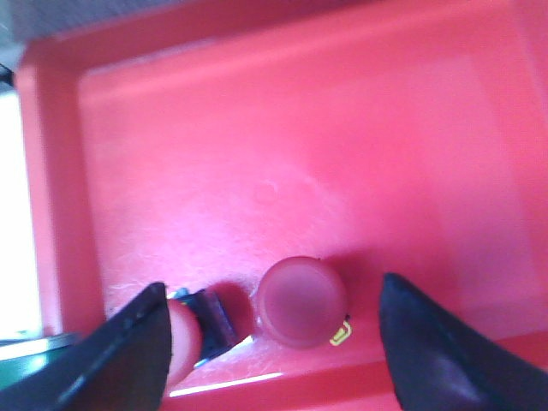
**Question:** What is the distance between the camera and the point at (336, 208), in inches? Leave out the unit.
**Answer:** 10.2

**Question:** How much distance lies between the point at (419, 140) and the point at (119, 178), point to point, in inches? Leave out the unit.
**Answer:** 7.6

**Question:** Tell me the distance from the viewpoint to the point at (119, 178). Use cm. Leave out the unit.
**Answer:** 28.0

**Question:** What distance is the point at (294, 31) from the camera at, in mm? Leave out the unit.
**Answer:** 277

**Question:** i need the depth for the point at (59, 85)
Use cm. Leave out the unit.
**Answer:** 27.8

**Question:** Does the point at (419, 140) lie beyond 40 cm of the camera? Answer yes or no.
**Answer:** no

